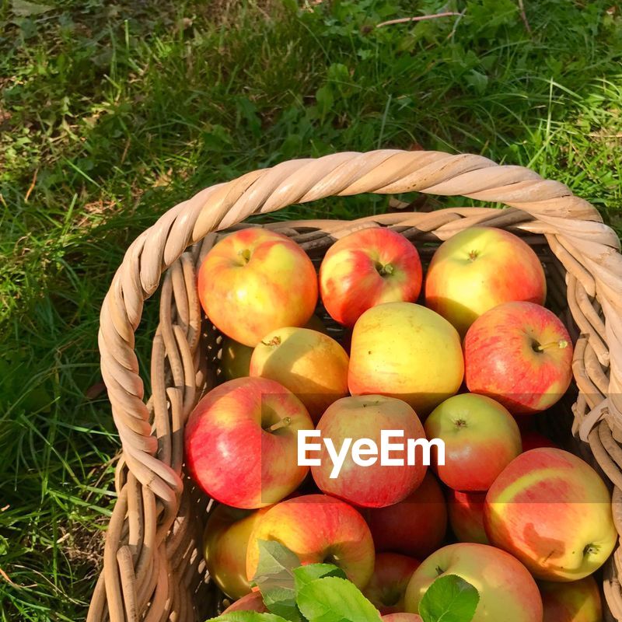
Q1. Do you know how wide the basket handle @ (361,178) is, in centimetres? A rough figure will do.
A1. Approximately 29 centimetres.

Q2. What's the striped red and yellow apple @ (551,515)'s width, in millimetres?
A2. Something like 79 millimetres.

